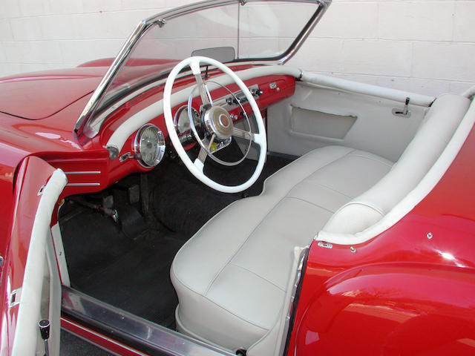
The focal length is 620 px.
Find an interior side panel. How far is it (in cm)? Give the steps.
Pixel: (340, 122)
Endpoints: (269, 119), (418, 124)
Apparent size = √((418 − 269)² + (124 − 119)²) = 149 px
Physical size ≈ 73.9 cm
Distance from the camera = focal length × physical size ÷ apparent size = 620 × 73.9 ÷ 149 = 307.5 cm
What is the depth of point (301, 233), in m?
2.16
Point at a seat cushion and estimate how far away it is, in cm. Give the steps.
Pixel: (263, 245)
Endpoints: (182, 331), (352, 149)
Apparent size = √((352 − 182)² + (331 − 149)²) = 249 px
Physical size ≈ 84.3 cm
Distance from the camera = focal length × physical size ÷ apparent size = 620 × 84.3 ÷ 249 = 209.9 cm
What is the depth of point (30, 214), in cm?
173.8
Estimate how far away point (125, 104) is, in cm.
225.6
